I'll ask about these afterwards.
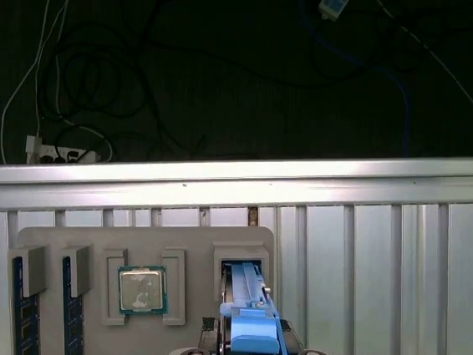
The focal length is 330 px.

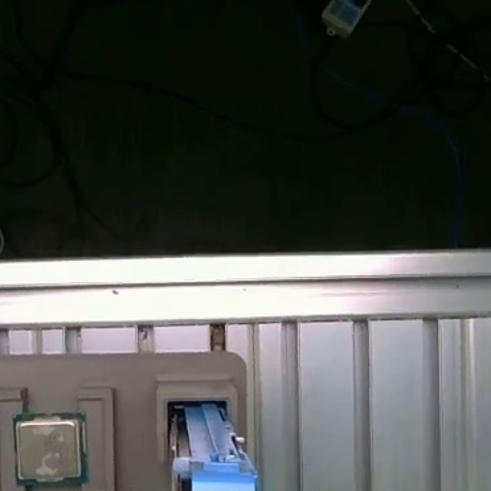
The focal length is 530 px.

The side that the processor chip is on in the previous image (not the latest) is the left.
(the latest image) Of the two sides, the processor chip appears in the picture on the left.
